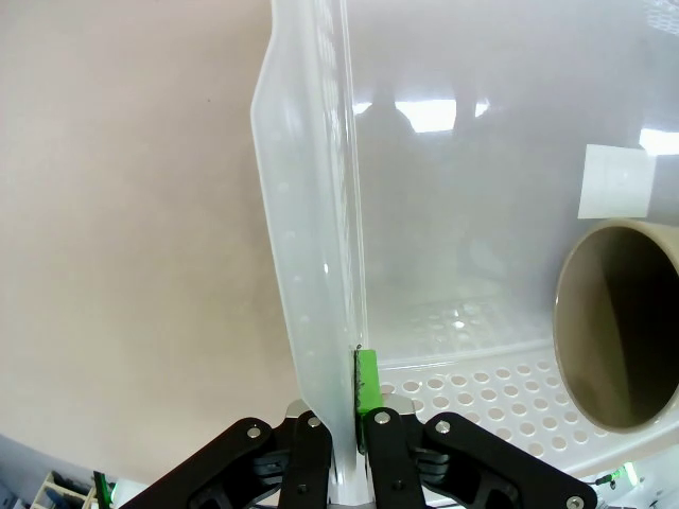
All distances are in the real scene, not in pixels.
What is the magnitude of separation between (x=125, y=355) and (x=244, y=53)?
0.19 m

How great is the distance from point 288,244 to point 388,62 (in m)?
0.10

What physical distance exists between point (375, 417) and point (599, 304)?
0.503 feet

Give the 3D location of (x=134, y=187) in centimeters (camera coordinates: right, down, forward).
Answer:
(-9.6, -3.4, 16.1)

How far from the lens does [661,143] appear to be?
0.462ft

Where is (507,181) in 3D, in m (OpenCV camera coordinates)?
(0.075, -0.035, 0.158)

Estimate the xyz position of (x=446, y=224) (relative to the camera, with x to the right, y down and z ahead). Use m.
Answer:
(0.048, -0.016, 0.168)

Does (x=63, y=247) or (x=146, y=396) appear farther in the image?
(x=146, y=396)

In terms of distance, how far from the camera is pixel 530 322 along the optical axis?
19.3 cm

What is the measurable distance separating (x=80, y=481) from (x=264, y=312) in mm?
3393

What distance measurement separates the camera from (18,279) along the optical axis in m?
0.19

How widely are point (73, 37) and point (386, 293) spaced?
198 mm

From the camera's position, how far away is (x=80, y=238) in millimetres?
174

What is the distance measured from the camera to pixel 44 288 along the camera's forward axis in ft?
0.62

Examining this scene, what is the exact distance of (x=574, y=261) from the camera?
16.5 cm

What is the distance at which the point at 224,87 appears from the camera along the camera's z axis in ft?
0.46

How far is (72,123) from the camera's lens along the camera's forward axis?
14.6 cm

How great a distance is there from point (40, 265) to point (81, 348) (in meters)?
0.06

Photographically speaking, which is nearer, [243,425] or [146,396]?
[243,425]

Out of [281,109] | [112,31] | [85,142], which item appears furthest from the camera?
[85,142]

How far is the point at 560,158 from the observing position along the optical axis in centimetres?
15.1

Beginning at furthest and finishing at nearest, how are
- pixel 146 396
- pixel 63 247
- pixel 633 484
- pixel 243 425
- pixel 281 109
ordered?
pixel 633 484 > pixel 146 396 > pixel 63 247 > pixel 243 425 > pixel 281 109

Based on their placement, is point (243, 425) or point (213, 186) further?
point (213, 186)
